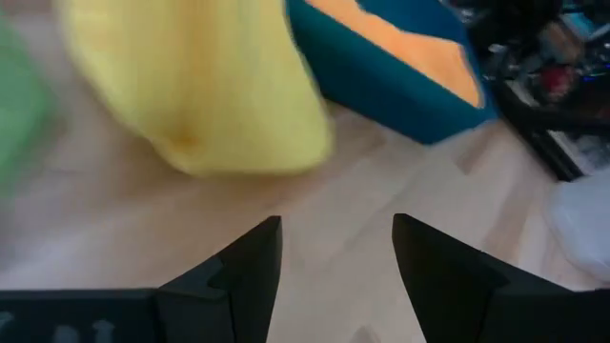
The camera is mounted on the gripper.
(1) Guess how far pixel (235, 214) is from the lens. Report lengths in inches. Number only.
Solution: 7.2
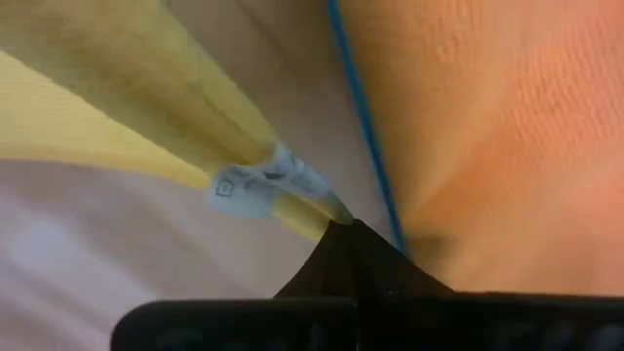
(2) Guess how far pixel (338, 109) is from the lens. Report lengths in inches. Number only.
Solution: 5.3
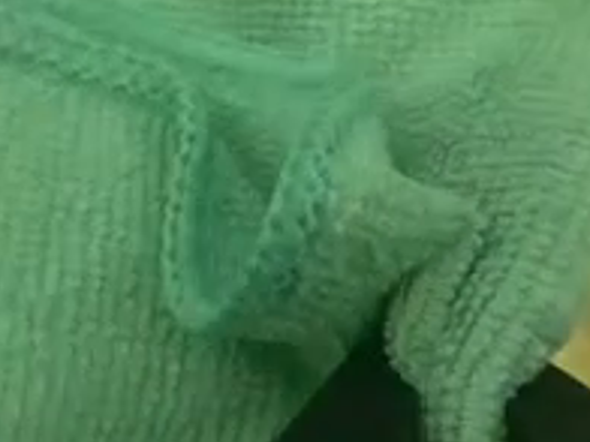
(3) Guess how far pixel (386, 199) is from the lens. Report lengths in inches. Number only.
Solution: 3.9
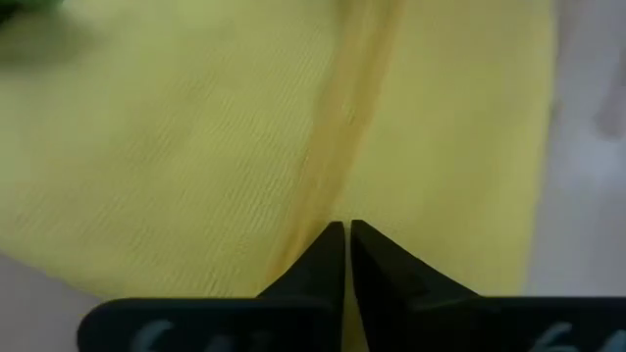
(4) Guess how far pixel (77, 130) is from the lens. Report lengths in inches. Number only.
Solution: 4.2
